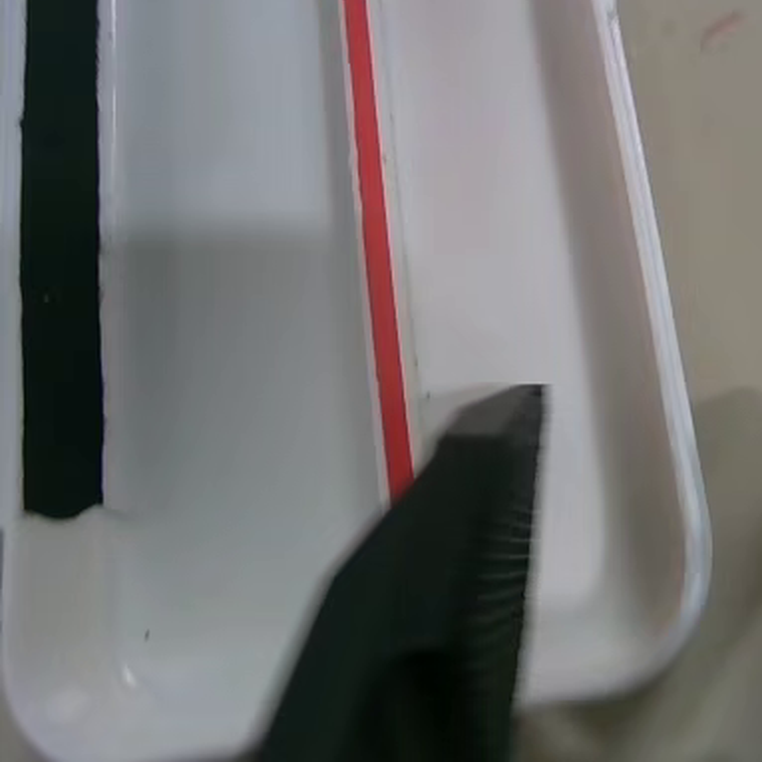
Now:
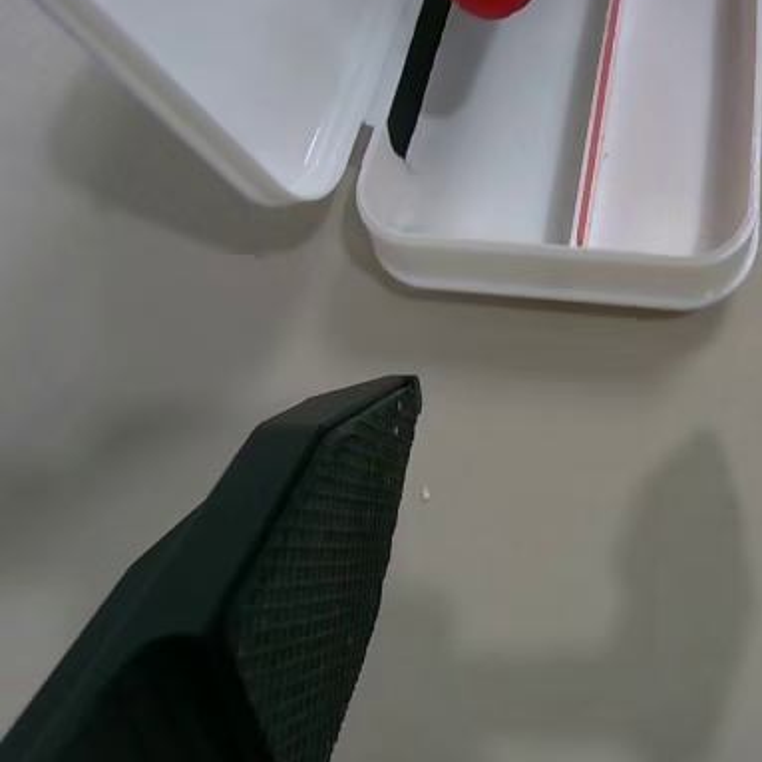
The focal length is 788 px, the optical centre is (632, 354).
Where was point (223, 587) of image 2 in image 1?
on the gripper
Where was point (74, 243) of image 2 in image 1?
out of view
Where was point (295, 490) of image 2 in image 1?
on the gripper
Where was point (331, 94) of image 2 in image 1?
out of view
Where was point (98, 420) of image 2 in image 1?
out of view
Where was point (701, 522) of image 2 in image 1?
out of view
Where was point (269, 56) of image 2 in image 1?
out of view
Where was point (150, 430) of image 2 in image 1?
out of view
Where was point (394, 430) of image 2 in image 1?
on the gripper
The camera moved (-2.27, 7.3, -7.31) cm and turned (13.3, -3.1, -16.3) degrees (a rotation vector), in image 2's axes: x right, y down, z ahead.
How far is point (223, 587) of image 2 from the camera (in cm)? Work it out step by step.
Match in image 1: it moves with the camera, so can't triangulate
Estimated depth ≈ 6.0 cm
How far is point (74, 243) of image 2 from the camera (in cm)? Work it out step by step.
Match in image 1: out of view, so can't triangulate
Estimated depth ≈ 17.2 cm
